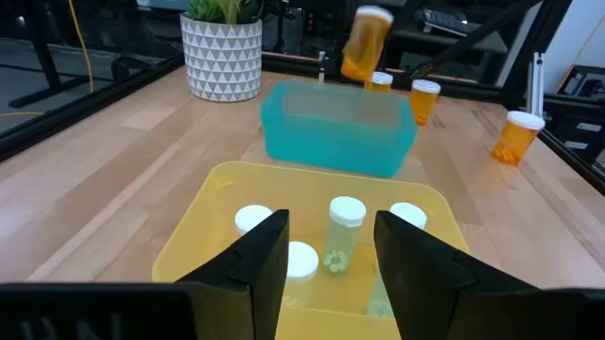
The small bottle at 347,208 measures 2.2 centimeters across.
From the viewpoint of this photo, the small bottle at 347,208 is 22.7 centimeters away.
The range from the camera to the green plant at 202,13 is 46.9 centimeters.
